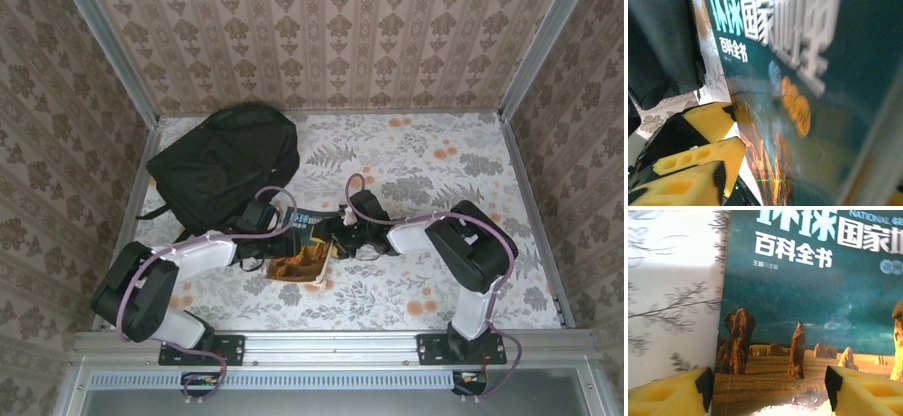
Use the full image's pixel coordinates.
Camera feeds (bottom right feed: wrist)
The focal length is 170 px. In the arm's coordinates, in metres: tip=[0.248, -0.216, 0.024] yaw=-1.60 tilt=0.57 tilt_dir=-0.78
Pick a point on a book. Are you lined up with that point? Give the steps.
Book: at (808, 317)
Going straight down, the gripper lands at: (769, 374)
Offset right in the image ~ 0.024 m
Offset up in the image ~ 0.031 m
Image right, in the arm's axes = (cos(yaw), sin(yaw)) = (cos(-1.60), sin(-1.60)) = (-0.029, -1.000)
Image up, in the arm's axes = (-sin(yaw), cos(yaw)) = (1.000, -0.029)
Move = offset right * image right + offset up * image up = 0.024 * (-0.029, -1.000) + 0.031 * (1.000, -0.029) = (0.030, -0.025) m
New position = tip + move = (0.248, -0.216) + (0.030, -0.025) = (0.278, -0.241) m
Distance to move = sqrt(0.030**2 + (-0.025)**2) = 0.039 m
Lined up (within 0.02 m)? 0.039 >= 0.02, so no
